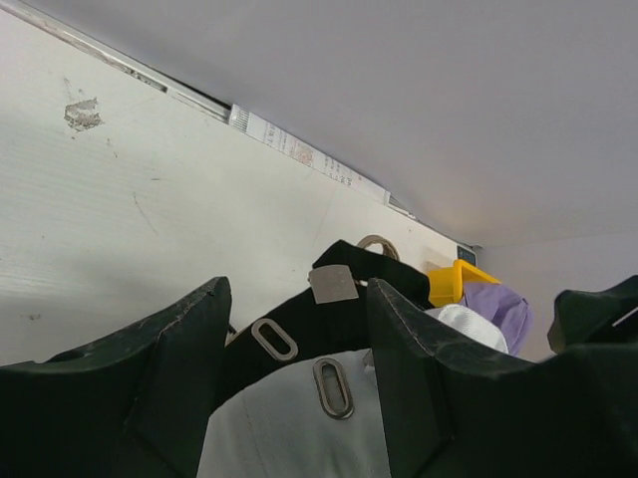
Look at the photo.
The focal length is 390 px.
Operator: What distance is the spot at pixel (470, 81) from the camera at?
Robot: 368 millimeters
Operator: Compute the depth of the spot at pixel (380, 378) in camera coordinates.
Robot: 118 millimeters
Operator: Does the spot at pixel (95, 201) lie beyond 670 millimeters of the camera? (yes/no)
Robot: no
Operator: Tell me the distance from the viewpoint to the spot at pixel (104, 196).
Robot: 297 millimeters
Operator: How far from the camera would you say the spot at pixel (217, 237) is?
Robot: 371 millimeters
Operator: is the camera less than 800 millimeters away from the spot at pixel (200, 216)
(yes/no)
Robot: yes
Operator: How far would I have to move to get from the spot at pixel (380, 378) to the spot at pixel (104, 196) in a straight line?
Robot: 265 millimeters
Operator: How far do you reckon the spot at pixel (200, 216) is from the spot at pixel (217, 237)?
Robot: 26 millimeters
